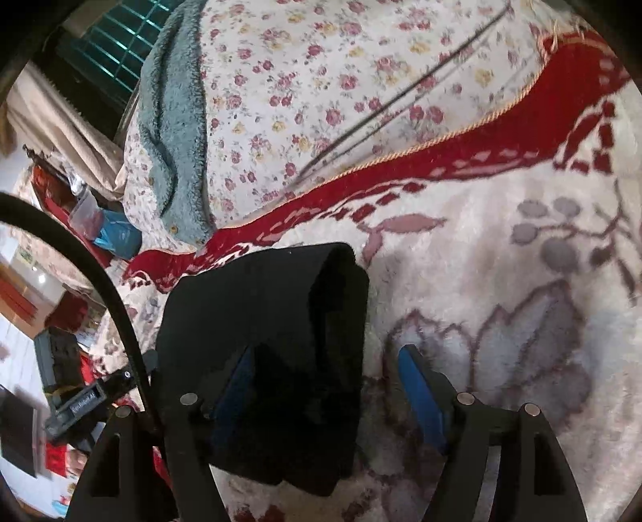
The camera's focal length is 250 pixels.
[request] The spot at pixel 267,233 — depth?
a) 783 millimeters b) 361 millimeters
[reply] b
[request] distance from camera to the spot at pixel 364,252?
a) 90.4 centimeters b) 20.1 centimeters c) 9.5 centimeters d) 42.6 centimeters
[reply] b
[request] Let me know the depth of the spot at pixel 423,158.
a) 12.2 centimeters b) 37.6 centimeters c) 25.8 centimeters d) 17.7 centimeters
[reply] c
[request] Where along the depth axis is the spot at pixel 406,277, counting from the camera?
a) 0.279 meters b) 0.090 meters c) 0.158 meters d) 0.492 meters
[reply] c
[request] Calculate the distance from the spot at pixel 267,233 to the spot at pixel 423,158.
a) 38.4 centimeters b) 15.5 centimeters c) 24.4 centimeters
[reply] c
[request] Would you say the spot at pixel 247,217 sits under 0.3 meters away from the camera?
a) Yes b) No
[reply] b
